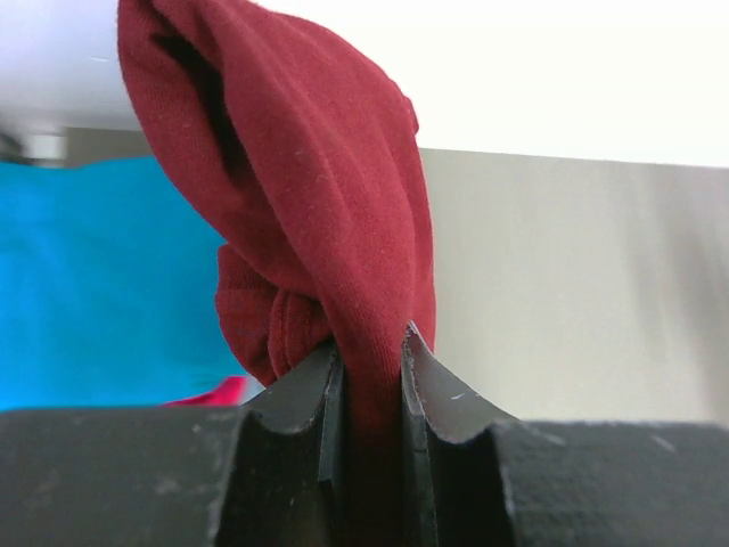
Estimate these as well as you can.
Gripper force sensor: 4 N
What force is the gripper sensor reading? 4 N
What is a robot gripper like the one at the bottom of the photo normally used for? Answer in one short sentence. It is used to grasp, hold and move objects.
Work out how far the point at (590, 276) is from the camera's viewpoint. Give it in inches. 20.5 inches
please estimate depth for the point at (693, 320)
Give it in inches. 22.0 inches
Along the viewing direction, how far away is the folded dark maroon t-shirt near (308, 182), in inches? 3.9 inches
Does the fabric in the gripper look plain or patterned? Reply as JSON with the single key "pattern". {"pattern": "plain"}
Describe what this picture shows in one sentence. A black gripper holds a bunched piece of dark red fabric, with a blurry blue item on the left and a grey and white background.
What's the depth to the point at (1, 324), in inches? 10.5 inches
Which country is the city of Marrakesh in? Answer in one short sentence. Marrakesh is in Morocco.
